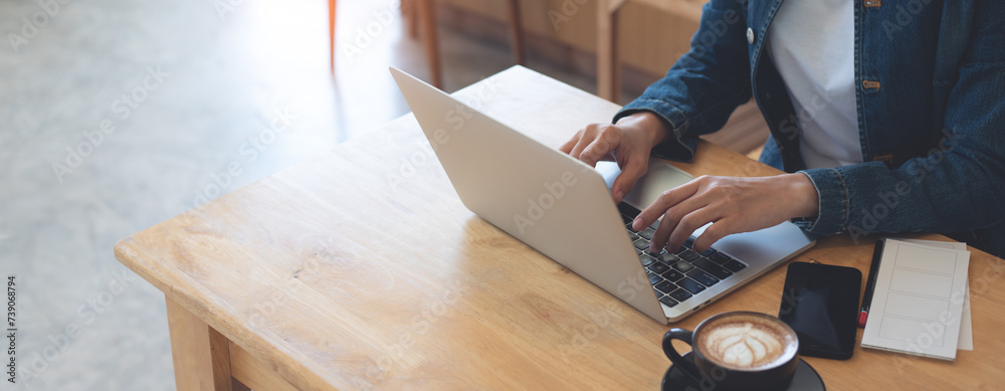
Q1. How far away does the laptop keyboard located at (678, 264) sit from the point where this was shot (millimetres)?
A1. That's 1346 mm.

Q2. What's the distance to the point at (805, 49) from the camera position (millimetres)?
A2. Its depth is about 1570 mm.

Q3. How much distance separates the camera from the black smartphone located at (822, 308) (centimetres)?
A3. Estimated at 128.1 cm.

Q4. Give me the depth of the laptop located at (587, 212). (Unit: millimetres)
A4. I'd say 1228 mm.

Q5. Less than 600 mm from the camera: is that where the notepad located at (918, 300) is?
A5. no

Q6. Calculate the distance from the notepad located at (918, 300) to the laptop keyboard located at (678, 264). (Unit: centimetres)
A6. It comes to 23.2 cm.

